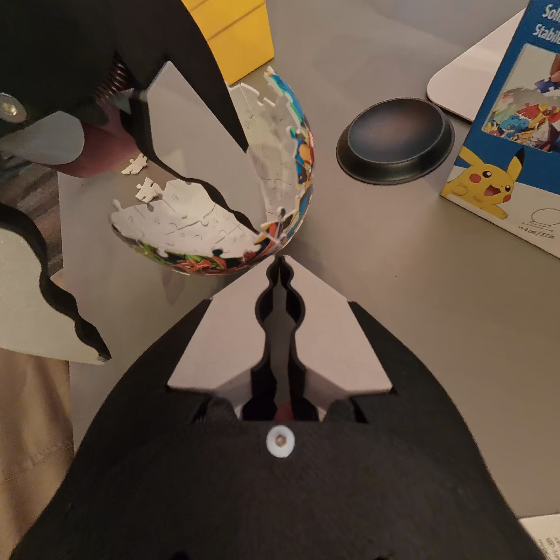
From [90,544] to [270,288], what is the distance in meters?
0.080

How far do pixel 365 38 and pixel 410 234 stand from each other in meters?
0.257

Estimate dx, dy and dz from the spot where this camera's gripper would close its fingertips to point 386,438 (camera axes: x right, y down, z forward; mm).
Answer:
(22, 49, -102)

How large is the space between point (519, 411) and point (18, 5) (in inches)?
9.03

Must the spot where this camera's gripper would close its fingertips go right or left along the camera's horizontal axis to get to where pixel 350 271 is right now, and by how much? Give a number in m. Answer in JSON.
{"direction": "right", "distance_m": 0.051}

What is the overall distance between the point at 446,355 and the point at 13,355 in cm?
39.1

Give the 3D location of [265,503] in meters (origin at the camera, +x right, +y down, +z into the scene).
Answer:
(-0.003, 0.040, 0.041)

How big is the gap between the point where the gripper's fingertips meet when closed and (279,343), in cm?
6.2

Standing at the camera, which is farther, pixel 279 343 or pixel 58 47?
pixel 279 343

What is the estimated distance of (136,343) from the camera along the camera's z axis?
0.204m

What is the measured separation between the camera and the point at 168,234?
14.0 cm

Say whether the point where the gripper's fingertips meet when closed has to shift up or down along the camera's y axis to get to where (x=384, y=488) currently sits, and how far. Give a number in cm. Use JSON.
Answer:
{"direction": "down", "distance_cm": 5.3}

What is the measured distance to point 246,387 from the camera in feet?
0.227

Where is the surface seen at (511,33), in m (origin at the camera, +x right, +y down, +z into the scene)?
(0.199, -0.212, 0.203)

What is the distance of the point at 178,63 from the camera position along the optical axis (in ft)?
0.244

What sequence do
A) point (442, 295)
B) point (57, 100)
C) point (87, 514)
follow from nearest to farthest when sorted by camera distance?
point (87, 514)
point (57, 100)
point (442, 295)

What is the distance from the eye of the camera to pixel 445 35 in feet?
0.755

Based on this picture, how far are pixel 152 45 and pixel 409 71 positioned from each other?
0.263 meters

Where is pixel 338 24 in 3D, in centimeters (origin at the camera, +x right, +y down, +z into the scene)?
(7.2, -31.4, 28.9)

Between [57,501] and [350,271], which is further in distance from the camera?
[350,271]

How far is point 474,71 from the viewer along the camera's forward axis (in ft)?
0.656

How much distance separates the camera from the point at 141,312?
21.5cm

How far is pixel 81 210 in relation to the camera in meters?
0.303

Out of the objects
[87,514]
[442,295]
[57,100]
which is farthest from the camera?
[442,295]

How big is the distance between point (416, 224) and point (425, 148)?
0.197 feet

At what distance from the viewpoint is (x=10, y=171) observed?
6.826ft

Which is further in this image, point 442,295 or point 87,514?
point 442,295
